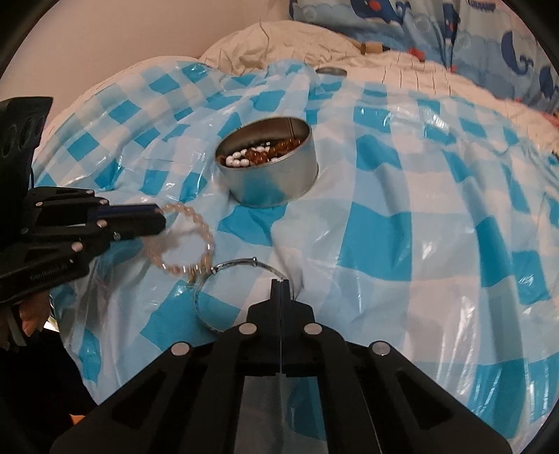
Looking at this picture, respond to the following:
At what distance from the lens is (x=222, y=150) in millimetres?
211

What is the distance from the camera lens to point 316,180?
0.197 m

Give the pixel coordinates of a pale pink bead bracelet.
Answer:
(206, 234)

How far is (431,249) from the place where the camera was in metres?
0.126

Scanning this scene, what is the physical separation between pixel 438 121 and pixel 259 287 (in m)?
0.366

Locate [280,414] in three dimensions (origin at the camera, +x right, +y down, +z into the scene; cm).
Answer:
(0.0, 9.4, 8.4)

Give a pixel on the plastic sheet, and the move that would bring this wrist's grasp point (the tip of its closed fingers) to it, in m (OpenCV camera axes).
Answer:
(436, 227), offset (0.116, -0.042, 0.002)

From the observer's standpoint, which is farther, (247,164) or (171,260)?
(247,164)

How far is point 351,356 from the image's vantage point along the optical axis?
2.51 inches

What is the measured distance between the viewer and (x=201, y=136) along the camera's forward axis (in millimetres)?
256

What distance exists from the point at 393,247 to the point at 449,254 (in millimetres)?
45

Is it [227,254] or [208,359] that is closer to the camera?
[208,359]

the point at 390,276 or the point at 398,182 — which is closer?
the point at 390,276

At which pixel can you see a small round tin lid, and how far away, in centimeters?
(331,71), 50.7 centimeters

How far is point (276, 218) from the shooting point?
0.586 feet

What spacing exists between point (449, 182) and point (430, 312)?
12.2 centimetres

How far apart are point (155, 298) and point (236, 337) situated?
0.310ft

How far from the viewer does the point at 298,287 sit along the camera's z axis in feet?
0.448

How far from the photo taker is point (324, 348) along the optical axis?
69mm

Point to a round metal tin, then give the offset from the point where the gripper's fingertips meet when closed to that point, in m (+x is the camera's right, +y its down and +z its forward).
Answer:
(275, 180), offset (-0.005, -0.082, 0.047)

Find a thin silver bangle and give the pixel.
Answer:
(232,263)

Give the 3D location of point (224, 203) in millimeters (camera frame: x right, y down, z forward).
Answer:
(-56, -32, 208)
